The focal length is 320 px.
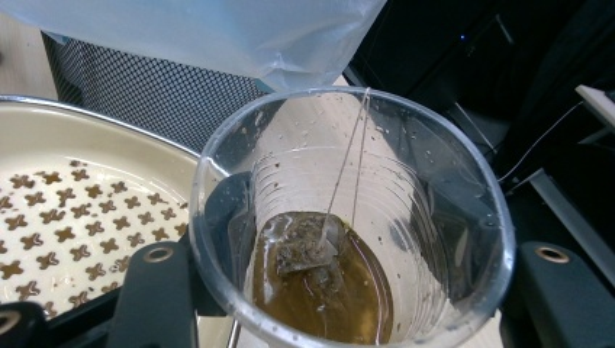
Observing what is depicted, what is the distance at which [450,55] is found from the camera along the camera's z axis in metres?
1.505

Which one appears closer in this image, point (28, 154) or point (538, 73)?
point (28, 154)

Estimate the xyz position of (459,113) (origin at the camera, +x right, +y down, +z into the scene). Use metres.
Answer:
(1.060, -0.417, 2.190)

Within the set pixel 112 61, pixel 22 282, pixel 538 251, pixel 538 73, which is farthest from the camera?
pixel 538 73

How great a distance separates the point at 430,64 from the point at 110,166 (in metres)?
1.652

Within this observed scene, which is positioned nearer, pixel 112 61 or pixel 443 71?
pixel 112 61

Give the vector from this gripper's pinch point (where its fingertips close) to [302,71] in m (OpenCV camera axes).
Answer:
(-0.011, -0.059, 0.051)

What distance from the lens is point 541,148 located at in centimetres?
162.6

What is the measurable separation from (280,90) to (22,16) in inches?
4.34

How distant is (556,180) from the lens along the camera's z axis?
85.1 cm

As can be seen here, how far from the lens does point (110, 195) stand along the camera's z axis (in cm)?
16.0

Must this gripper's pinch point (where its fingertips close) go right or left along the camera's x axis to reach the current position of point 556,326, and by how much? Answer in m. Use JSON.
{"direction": "right", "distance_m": 0.033}

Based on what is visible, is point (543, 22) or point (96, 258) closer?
point (96, 258)

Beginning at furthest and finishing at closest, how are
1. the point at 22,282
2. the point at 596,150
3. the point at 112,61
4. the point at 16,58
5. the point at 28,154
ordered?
the point at 596,150 > the point at 16,58 > the point at 112,61 > the point at 28,154 > the point at 22,282

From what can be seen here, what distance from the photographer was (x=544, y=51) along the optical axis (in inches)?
60.65

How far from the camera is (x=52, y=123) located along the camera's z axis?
147 millimetres

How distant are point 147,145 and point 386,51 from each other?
1.675 m

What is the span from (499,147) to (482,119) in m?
0.232

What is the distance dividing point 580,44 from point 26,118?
188.7 centimetres

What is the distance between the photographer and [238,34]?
13.5 centimetres

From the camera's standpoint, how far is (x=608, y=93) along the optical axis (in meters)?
1.285

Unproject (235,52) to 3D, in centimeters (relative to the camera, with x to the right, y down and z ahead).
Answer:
(-3.2, -5.4, 14.1)

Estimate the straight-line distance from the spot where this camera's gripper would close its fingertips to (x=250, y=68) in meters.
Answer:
0.075

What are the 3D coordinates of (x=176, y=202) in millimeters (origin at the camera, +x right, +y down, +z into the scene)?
(-73, 16, 175)

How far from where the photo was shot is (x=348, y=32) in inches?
6.19

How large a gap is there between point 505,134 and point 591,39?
716 millimetres

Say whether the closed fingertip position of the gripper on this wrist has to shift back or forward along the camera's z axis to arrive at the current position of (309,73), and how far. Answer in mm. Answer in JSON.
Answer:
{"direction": "forward", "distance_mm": 54}
